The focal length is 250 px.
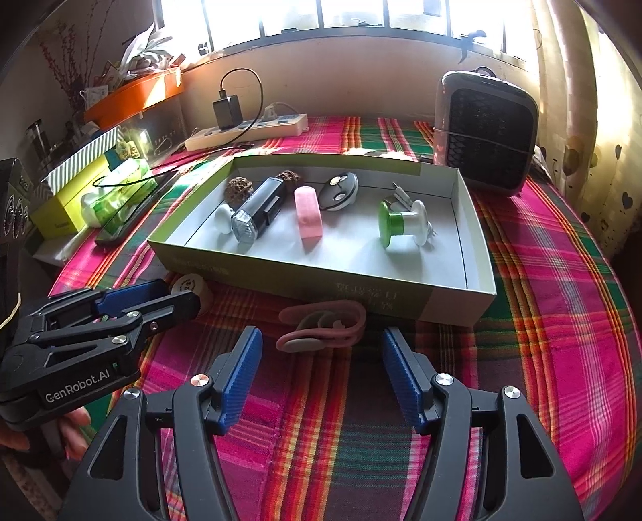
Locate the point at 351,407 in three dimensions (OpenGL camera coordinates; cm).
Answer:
(1.6, -7.1, -11.1)

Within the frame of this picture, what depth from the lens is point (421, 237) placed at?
16.4cm

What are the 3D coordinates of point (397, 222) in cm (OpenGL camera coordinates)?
(5.4, 3.2, -16.3)

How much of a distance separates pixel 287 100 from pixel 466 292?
0.56 meters

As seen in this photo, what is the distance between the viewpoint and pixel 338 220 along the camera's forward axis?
205 millimetres

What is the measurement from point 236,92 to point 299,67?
16.9 centimetres

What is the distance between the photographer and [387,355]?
0.10m

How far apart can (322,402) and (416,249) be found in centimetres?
12.6

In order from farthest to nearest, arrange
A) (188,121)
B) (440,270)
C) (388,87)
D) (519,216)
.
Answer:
(188,121) → (388,87) → (519,216) → (440,270)

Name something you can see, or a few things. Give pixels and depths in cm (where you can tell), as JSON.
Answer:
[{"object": "orange shelf", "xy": [133, 95]}, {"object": "barred window", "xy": [361, 15]}, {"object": "beige wall", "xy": [341, 76], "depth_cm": 41.3}]

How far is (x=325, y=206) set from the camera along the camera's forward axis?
0.20 meters

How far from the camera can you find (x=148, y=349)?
13.9cm

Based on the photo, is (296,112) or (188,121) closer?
(296,112)

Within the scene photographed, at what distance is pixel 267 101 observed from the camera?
0.48 metres

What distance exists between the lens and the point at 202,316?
6.11 inches

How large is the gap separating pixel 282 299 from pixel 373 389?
3.15 inches

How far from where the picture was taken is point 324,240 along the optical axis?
19.2cm

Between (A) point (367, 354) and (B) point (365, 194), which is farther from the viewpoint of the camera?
(B) point (365, 194)
